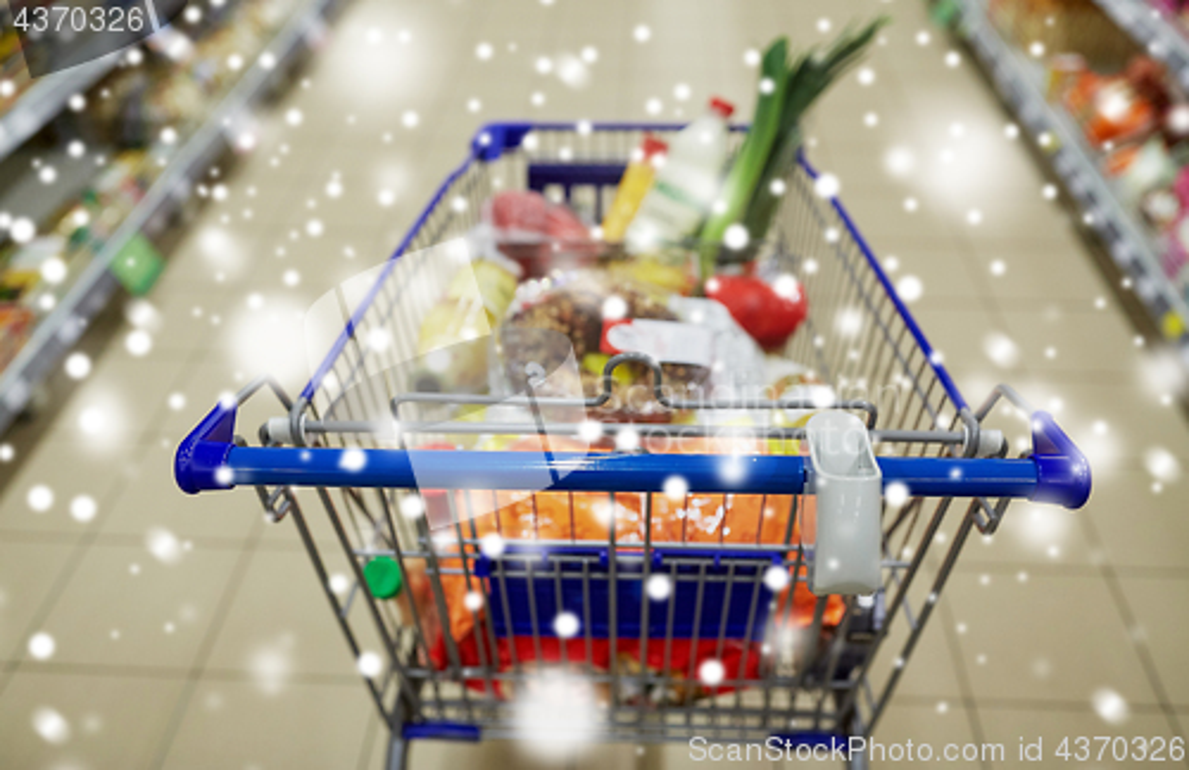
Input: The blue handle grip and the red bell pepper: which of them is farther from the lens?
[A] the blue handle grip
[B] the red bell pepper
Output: B
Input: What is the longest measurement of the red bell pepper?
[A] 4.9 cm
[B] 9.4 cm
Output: B
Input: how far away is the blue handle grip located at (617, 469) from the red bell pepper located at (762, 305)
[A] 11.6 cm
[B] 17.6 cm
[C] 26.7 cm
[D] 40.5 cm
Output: D
